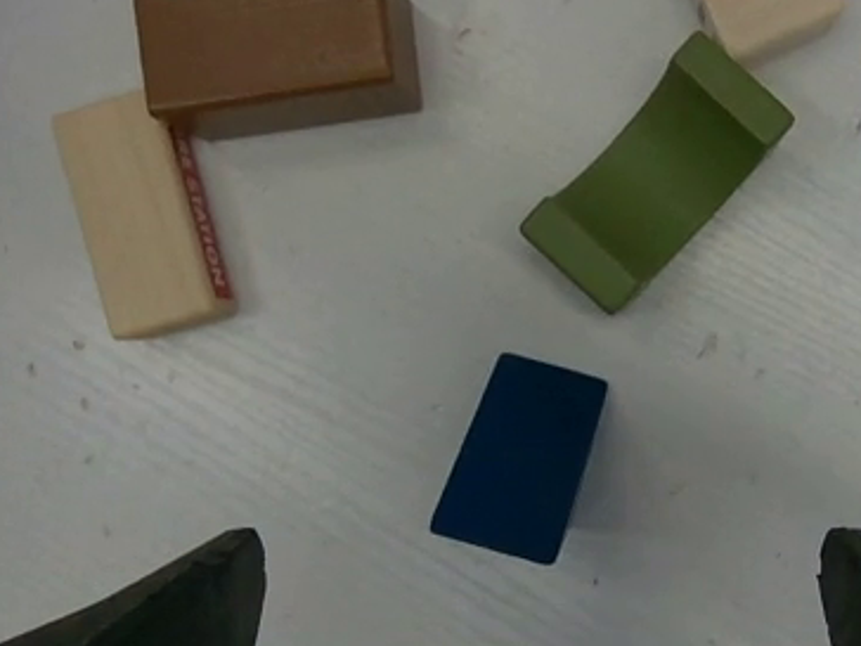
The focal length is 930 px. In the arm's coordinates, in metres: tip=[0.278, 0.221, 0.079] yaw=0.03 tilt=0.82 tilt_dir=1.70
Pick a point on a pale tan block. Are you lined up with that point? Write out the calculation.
Pale tan block: pixel (136, 178)
Spot straight below the gripper: (582, 477)
Error right in the image ≈ -0.117 m
Error up in the image ≈ 0.075 m
Image right, in the arm's axes = (cos(yaw), sin(yaw)) = (cos(0.03), sin(0.03)) = (1.000, 0.030)
Image up, in the arm's axes = (-sin(yaw), cos(yaw)) = (-0.030, 1.000)
Move = error right × image right + error up × image up = -0.117 × (1.000, 0.030) + 0.075 × (-0.030, 1.000) = (-0.119, 0.071) m
New position = tip + move = (0.278, 0.221) + (-0.119, 0.071) = (0.159, 0.292) m
Length of the move = √((-0.119)² + 0.071²) = 0.139 m
Lined up (within 0.02 m)? 0.139 ≥ 0.02, so no
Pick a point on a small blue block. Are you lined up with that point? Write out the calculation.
Small blue block: pixel (519, 469)
Spot straight below the gripper: (582, 477)
Error right in the image ≈ -0.015 m
Error up in the image ≈ 0.001 m
Image right, in the arm's axes = (cos(yaw), sin(yaw)) = (cos(0.03), sin(0.03)) = (1.000, 0.030)
Image up, in the arm's axes = (-sin(yaw), cos(yaw)) = (-0.030, 1.000)
Move = error right × image right + error up × image up = -0.015 × (1.000, 0.030) + 0.001 × (-0.030, 1.000) = (-0.015, 0.001) m
New position = tip + move = (0.278, 0.221) + (-0.015, 0.001) = (0.263, 0.222) m
Length of the move = √((-0.015)² + 0.001²) = 0.015 m
Lined up (within 0.02 m)? 0.015 < 0.02, so yes
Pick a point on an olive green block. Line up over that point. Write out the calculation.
Olive green block: pixel (613, 228)
Spot straight below the gripper: (582, 477)
Error right in the image ≈ 0.007 m
Error up in the image ≈ 0.058 m
Image right, in the arm's axes = (cos(yaw), sin(yaw)) = (cos(0.03), sin(0.03)) = (1.000, 0.030)
Image up, in the arm's axes = (-sin(yaw), cos(yaw)) = (-0.030, 1.000)
Move = error right × image right + error up × image up = 0.007 × (1.000, 0.030) + 0.058 × (-0.030, 1.000) = (0.005, 0.058) m
New position = tip + move = (0.278, 0.221) + (0.005, 0.058) = (0.283, 0.279) m
Length of the move = √(0.005² + 0.058²) = 0.058 m
Lined up before moving (within 0.02 m)? 0.058 ≥ 0.02, so no
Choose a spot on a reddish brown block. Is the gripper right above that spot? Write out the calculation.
Reddish brown block: pixel (308, 43)
Spot straight below the gripper: (582, 477)
Error right in the image ≈ -0.064 m
Error up in the image ≈ 0.101 m
Image right, in the arm's axes = (cos(yaw), sin(yaw)) = (cos(0.03), sin(0.03)) = (1.000, 0.030)
Image up, in the arm's axes = (-sin(yaw), cos(yaw)) = (-0.030, 1.000)
Move = error right × image right + error up × image up = -0.064 × (1.000, 0.030) + 0.101 × (-0.030, 1.000) = (-0.067, 0.099) m
New position = tip + move = (0.278, 0.221) + (-0.067, 0.099) = (0.211, 0.320) m
Length of the move = √((-0.067)² + 0.099²) = 0.120 m
Lined up (within 0.02 m)? 0.120 ≥ 0.02, so no
